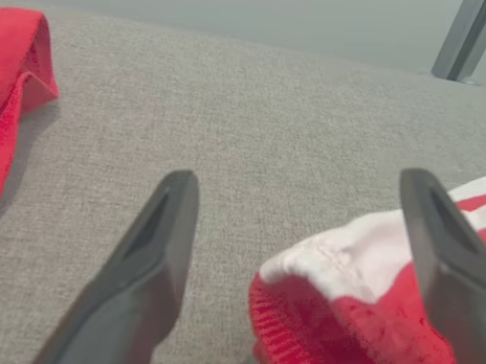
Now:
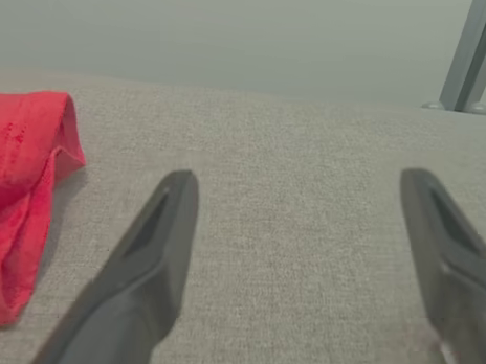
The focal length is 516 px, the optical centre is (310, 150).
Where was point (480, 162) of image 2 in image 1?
[480, 133]
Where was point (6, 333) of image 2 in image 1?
out of view
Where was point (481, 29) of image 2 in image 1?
[481, 2]
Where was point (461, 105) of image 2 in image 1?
[455, 74]
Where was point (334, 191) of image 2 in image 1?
[329, 150]
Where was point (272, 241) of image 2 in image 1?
[262, 196]
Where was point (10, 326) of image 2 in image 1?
out of view
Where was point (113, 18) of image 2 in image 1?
out of view
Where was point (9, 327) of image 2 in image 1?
out of view
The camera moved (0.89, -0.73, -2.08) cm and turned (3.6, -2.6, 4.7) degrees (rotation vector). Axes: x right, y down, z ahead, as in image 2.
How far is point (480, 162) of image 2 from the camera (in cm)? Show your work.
Match in image 1: (480, 133)
Lens distortion: small
Corrected for the turn = (480, 133) rotated by (-3.6, 2.6, -4.7) degrees = (506, 150)
Parallax in x = 506 - 480 = 26 px
Pixels from centre = 506 - 310 = 196 px
Depth = (focal length * move right - pixels from centre * move ahead) / parallax = (516 * 0.89 - 196 * (-2.08)) / 26 = (459.24 - (-407.68)) / 26 = 866.92 / 26 = 33.3 cm
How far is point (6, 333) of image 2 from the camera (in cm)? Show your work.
Match in image 1: out of view, so can't triangulate
Depth by eye ≈ 17.2 cm
